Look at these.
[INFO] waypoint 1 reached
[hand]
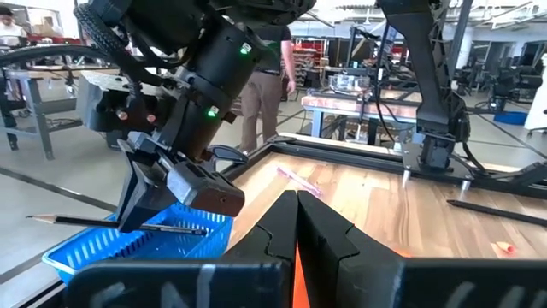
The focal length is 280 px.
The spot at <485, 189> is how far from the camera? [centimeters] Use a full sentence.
Relative to the camera, the spot at <485, 189> sits at a depth of 53.4 cm.
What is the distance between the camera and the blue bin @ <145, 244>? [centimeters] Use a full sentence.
The blue bin @ <145, 244> appears at a camera distance of 32.7 cm.
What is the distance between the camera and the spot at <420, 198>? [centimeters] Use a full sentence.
The distance between the lens and the spot at <420, 198> is 48.9 cm.
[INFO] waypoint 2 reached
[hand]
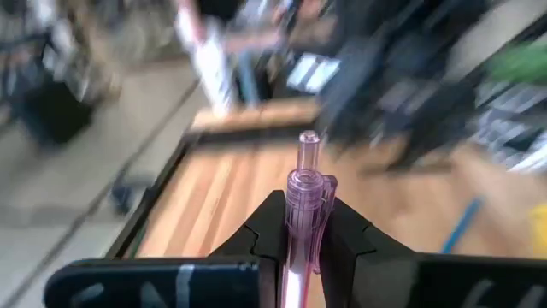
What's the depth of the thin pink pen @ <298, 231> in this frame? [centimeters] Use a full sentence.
The range from the camera to the thin pink pen @ <298, 231> is 8.4 cm.
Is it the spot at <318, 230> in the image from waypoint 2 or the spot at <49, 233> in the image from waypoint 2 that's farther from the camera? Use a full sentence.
When the spot at <318, 230> in the image from waypoint 2 and the spot at <49, 233> in the image from waypoint 2 are compared by camera distance, the farther is the spot at <49, 233> in the image from waypoint 2.
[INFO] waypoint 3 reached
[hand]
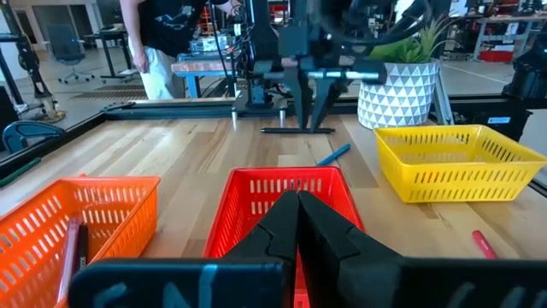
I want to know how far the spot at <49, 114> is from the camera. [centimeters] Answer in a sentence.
The distance between the camera and the spot at <49, 114> comes out to 334.9 cm.
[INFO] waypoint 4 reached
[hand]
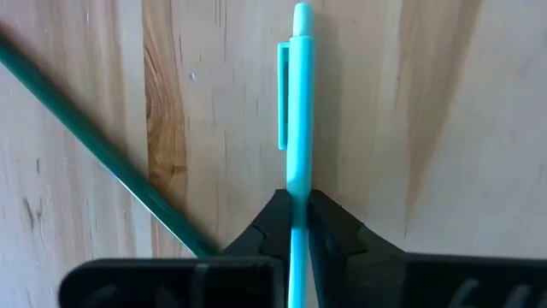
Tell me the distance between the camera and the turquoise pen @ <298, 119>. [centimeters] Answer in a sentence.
The distance between the camera and the turquoise pen @ <298, 119> comes out to 9.1 cm.
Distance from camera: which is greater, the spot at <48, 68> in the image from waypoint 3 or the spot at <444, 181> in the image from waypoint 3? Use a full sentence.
In terms of distance to the camera, between the spot at <48, 68> in the image from waypoint 3 and the spot at <444, 181> in the image from waypoint 3 the larger belongs to the spot at <48, 68> in the image from waypoint 3.
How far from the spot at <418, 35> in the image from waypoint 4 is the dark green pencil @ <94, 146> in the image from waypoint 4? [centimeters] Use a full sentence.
Between the dark green pencil @ <94, 146> in the image from waypoint 4 and the spot at <418, 35> in the image from waypoint 4, the distance is 12.1 cm.
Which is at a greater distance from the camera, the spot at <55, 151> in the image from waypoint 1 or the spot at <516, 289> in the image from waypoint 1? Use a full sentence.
Comparing the spot at <516, 289> in the image from waypoint 1 and the spot at <55, 151> in the image from waypoint 1, the more distant object is the spot at <55, 151> in the image from waypoint 1.
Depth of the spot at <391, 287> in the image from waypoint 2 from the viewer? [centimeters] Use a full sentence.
From the lens, the spot at <391, 287> in the image from waypoint 2 is about 4.8 cm away.
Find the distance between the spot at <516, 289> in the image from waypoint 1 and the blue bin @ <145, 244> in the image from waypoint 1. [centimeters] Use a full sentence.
Going straight from the spot at <516, 289> in the image from waypoint 1 to the blue bin @ <145, 244> in the image from waypoint 1 covers 35.5 cm.
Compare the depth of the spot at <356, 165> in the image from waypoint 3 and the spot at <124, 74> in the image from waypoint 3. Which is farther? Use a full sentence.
Checking the spot at <356, 165> in the image from waypoint 3 against the spot at <124, 74> in the image from waypoint 3, the farther from the camera turns out to be the spot at <124, 74> in the image from waypoint 3.
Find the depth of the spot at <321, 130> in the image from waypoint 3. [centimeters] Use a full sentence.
The spot at <321, 130> in the image from waypoint 3 has a depth from the camera of 52.6 cm.
